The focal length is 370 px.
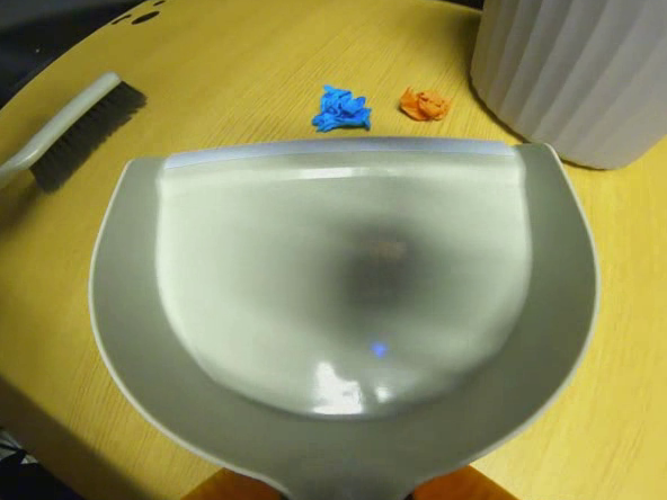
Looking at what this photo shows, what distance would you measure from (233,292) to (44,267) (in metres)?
0.22

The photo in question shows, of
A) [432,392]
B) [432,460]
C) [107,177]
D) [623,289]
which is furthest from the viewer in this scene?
[107,177]

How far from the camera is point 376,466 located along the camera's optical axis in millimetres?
97

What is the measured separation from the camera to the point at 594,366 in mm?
174

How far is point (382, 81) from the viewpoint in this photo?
11.82 inches

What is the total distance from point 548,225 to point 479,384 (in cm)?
8.5

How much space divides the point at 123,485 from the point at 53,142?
0.32 m

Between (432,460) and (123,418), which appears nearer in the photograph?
(432,460)

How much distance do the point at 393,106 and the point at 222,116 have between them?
15.0 centimetres

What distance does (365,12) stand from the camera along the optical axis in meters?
0.37

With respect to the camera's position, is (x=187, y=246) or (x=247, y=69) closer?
(x=187, y=246)

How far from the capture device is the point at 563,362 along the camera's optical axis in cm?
10.1

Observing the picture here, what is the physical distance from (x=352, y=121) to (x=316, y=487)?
0.870 ft

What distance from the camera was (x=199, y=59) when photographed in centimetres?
34.9

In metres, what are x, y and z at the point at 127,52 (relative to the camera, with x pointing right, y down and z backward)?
(-0.303, -0.339, -0.390)

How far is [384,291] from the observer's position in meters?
0.15

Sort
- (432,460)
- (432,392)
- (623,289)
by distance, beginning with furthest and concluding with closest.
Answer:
(623,289), (432,392), (432,460)

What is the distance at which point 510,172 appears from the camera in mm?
161

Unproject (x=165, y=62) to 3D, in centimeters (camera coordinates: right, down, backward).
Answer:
(-20.9, -26.9, -35.6)

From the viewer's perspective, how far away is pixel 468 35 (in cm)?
33.9

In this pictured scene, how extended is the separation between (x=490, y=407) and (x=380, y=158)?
5.15 inches

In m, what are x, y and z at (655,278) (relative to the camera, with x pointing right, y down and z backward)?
(0.248, 0.018, -0.195)

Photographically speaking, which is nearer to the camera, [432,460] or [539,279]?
[432,460]
